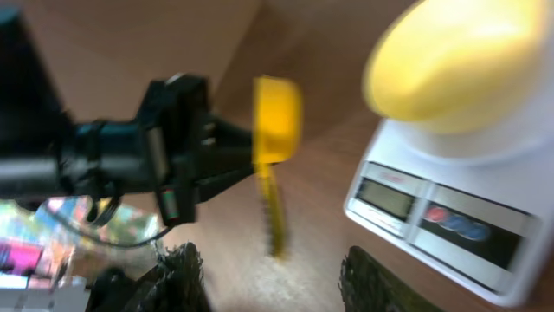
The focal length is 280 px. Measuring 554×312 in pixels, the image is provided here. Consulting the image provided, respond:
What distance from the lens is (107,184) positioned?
0.189 meters

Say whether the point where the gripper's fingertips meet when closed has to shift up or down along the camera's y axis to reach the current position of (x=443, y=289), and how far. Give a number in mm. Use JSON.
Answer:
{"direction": "down", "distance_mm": 68}

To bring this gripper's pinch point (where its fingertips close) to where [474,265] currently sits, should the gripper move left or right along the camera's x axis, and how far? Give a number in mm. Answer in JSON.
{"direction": "right", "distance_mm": 137}

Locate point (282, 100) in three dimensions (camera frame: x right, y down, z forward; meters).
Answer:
(0.005, -0.037, 0.189)

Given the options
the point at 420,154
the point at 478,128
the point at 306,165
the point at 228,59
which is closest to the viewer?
the point at 478,128

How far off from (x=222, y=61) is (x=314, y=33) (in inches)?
17.27

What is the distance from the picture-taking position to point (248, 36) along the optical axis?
88.5 cm

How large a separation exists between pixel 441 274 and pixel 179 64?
85.4cm

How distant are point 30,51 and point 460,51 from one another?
307 mm

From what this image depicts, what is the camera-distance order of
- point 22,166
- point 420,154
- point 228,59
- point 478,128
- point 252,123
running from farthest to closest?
point 228,59 → point 252,123 → point 420,154 → point 478,128 → point 22,166

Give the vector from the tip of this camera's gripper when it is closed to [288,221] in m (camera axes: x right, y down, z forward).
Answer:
(0.019, 0.055, 0.289)

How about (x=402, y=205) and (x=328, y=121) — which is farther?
(x=328, y=121)

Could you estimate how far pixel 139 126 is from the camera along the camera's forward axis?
167 mm

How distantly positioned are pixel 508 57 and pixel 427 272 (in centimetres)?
17.4

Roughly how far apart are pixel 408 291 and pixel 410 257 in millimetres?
206

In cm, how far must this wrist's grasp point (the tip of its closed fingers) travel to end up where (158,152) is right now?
12.0

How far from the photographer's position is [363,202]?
0.281 meters

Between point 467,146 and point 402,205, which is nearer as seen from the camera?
point 467,146

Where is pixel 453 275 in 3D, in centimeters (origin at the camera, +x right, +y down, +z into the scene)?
(12.8, 8.6, 19.9)

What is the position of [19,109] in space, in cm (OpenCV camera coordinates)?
(-14.4, -2.6, 15.7)

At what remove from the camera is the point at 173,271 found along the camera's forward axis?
73mm

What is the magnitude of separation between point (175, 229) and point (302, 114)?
453 mm

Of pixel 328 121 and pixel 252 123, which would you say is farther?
pixel 252 123

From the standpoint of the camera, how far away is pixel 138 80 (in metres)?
0.825

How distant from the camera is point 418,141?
0.241 metres

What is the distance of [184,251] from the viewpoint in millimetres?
85

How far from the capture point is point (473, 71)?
22.2 centimetres
